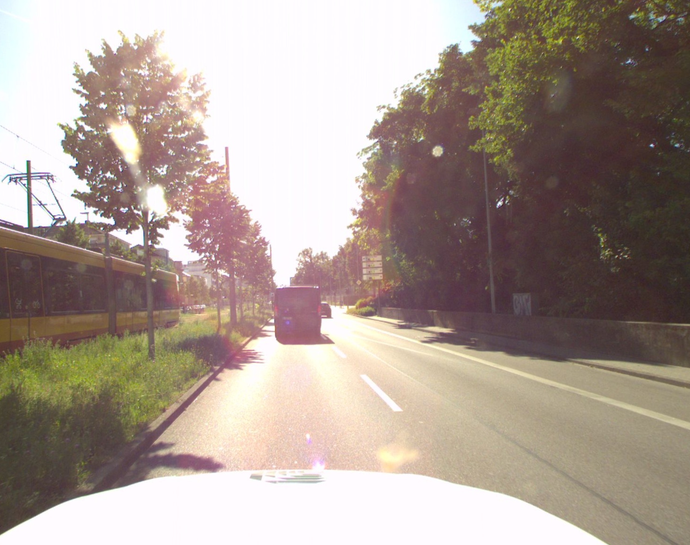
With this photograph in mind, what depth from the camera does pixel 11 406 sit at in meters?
4.58

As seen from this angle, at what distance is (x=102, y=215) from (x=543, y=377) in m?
9.37

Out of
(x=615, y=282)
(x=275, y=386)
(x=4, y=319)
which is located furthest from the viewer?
(x=615, y=282)

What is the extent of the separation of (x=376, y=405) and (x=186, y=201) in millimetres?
6094

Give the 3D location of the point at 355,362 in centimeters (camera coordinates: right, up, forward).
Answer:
(16, -215, 1103)

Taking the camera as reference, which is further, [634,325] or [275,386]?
[634,325]

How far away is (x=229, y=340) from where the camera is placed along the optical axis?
15.3 m

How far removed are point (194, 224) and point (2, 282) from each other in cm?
887

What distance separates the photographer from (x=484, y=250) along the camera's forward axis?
70.3 ft

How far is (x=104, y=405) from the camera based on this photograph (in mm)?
4704

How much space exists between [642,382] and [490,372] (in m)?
2.43

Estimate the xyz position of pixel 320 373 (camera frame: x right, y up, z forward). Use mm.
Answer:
(-558, -2075, 9349)

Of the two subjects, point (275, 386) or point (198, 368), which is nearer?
point (275, 386)

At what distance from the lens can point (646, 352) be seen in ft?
34.5

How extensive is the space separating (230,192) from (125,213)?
8.59 ft

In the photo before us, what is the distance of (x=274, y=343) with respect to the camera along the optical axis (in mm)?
16214

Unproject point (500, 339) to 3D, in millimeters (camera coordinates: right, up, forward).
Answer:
(5024, -2237, 16079)

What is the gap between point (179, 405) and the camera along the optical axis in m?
6.02

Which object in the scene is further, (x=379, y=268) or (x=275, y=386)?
(x=379, y=268)

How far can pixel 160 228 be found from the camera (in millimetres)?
10219

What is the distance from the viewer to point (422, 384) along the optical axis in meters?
8.30

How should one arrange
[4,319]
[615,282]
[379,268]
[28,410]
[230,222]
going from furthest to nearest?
[379,268] → [230,222] → [615,282] → [4,319] → [28,410]

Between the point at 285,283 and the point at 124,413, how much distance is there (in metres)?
16.8
